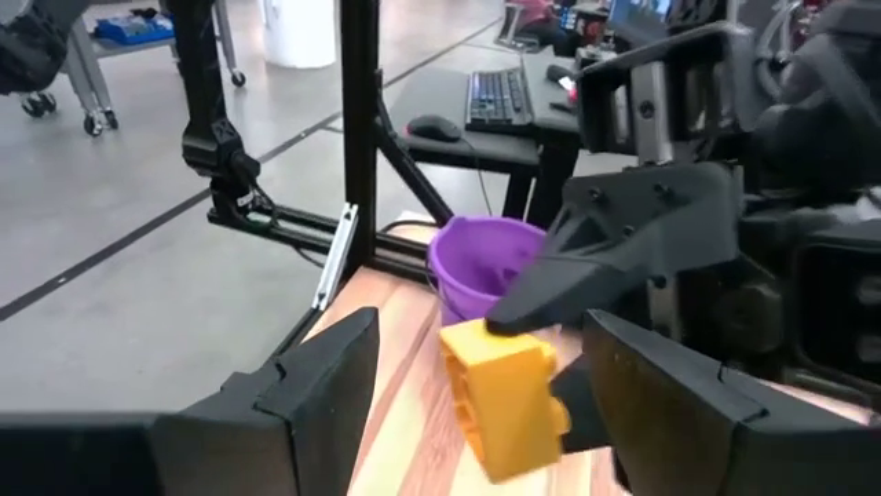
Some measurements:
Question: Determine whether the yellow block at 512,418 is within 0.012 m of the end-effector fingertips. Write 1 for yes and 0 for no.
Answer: 0

